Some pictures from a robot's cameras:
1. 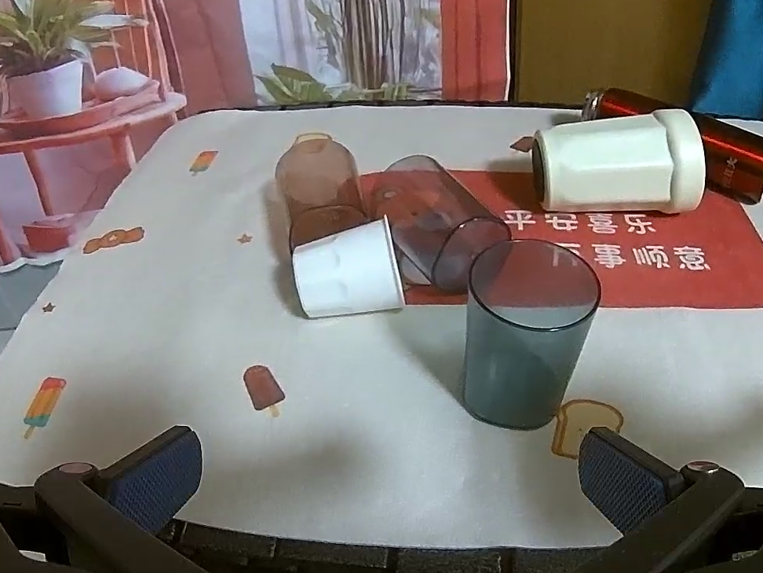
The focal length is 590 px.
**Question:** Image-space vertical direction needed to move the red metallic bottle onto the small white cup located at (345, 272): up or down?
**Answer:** down

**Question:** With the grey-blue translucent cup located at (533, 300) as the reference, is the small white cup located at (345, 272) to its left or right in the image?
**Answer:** left

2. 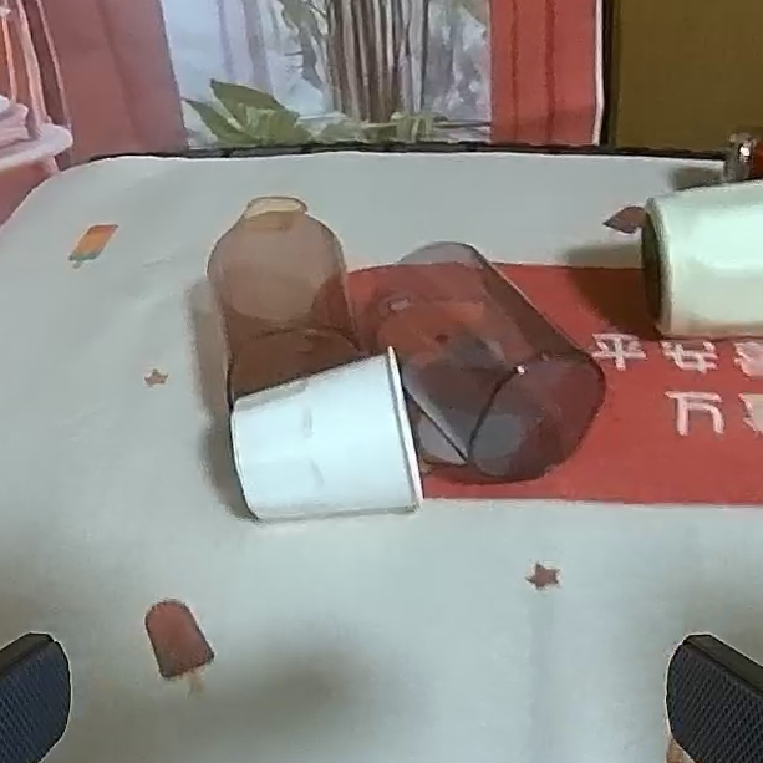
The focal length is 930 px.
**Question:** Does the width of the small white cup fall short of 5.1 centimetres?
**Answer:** nope

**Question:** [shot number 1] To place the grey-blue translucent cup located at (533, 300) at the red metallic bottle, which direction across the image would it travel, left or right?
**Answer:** right

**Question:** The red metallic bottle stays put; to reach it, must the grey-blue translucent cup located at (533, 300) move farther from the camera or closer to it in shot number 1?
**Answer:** farther

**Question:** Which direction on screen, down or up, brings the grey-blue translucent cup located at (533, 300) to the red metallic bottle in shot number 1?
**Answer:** up

